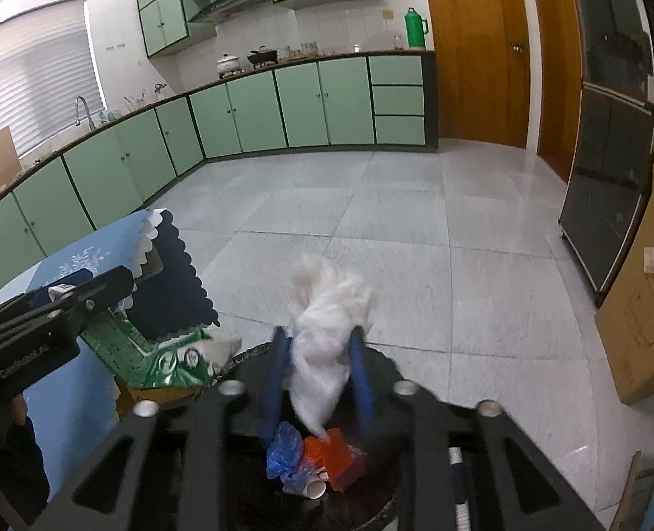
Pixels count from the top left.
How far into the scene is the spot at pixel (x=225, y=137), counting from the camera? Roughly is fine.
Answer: Close to 224 centimeters.
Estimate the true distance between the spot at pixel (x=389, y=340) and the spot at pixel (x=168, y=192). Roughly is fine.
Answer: ~214 centimeters
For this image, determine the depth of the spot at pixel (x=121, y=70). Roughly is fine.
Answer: The camera is 165 centimeters from the spot at pixel (x=121, y=70).
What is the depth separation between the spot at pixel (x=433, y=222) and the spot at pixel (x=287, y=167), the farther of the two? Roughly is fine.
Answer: Estimated 78 centimeters.
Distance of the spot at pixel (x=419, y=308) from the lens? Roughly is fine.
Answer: Maybe 82 centimeters.
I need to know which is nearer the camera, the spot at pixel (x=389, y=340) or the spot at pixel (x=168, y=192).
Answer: The spot at pixel (x=389, y=340), by the look of it.
